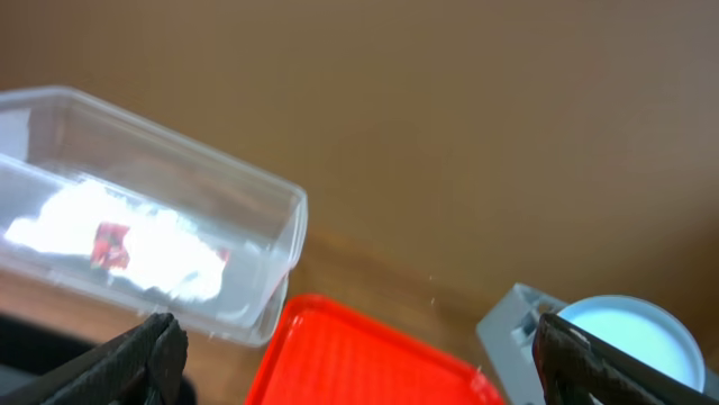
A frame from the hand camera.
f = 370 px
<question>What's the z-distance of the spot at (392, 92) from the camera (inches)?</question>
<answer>Approximately 22.6 in</answer>
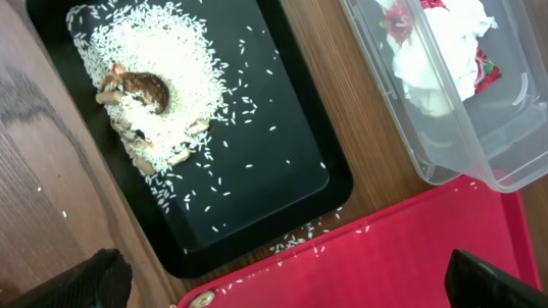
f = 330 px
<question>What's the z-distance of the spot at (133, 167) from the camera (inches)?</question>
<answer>Approximately 12.2 in</answer>
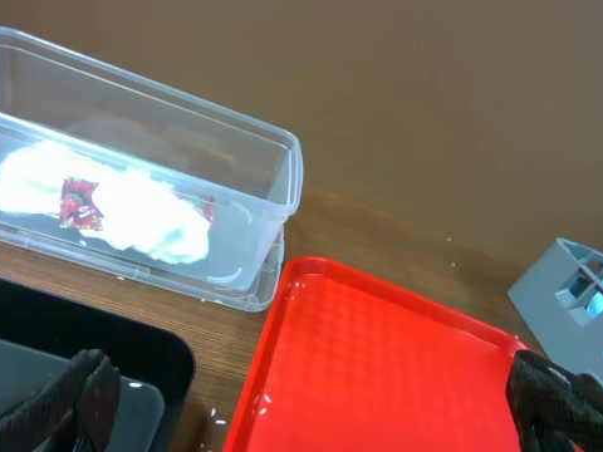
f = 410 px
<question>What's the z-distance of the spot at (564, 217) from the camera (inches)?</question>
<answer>Approximately 25.5 in</answer>
